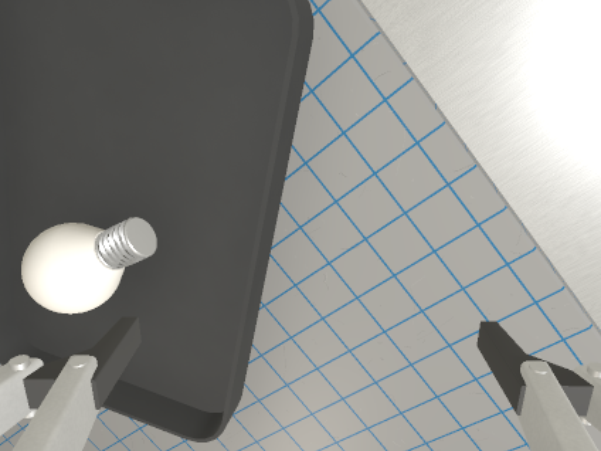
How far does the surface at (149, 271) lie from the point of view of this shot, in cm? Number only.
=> 33.1
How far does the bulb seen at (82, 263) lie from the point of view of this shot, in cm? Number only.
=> 28.3
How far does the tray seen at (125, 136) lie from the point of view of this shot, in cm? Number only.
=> 29.9
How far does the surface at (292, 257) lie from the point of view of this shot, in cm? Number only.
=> 30.0
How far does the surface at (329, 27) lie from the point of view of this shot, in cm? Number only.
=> 24.8
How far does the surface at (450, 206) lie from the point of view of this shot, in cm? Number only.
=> 26.3
